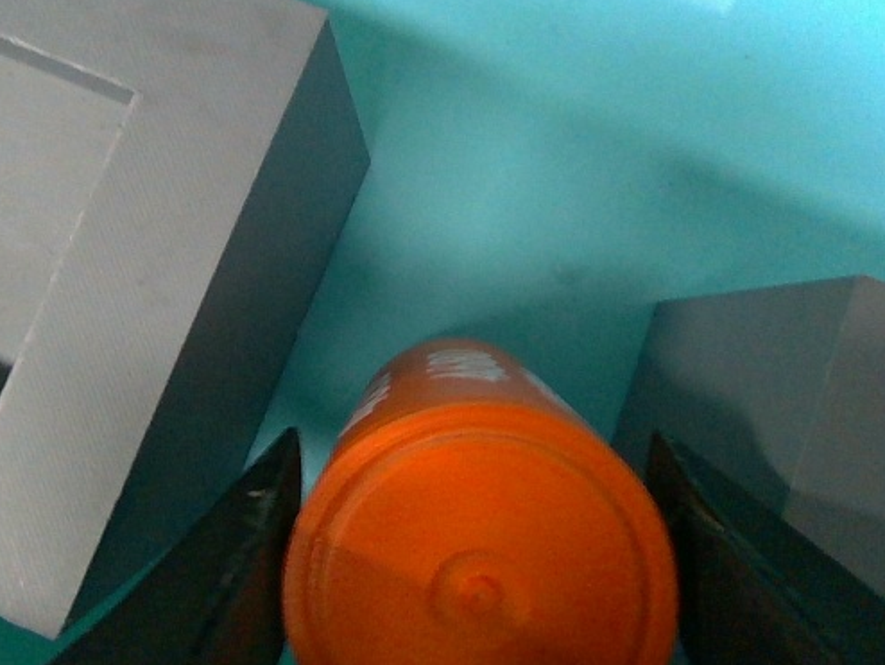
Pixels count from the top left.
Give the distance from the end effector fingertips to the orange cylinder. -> 2.4 centimeters.
